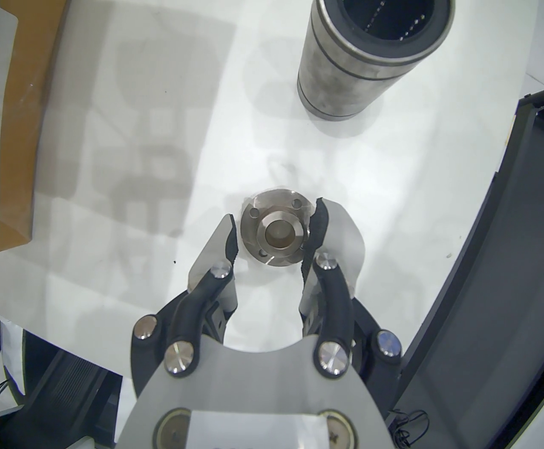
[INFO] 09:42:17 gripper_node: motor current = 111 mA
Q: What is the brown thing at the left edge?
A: Probably a cardboard box
Q: i need the depth for the steel sleeve at (361,63)
Tell me briefly.
A: About 0.067 m.
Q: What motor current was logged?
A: 111 mA
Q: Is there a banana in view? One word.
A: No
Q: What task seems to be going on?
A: Gripping a small round metal part
